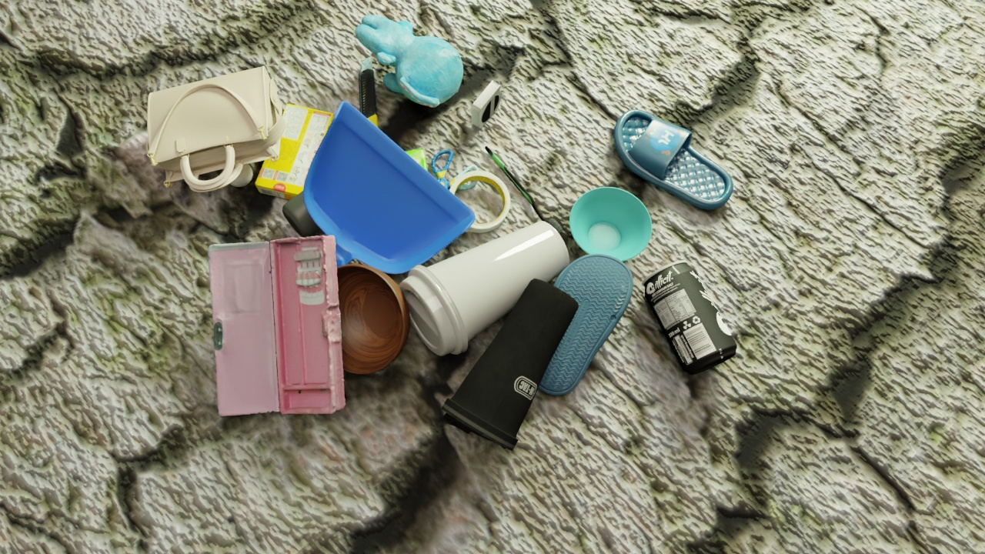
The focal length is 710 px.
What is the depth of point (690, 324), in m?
0.948
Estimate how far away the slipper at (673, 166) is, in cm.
109.8
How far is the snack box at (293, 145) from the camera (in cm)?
107.9
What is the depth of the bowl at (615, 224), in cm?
105.0
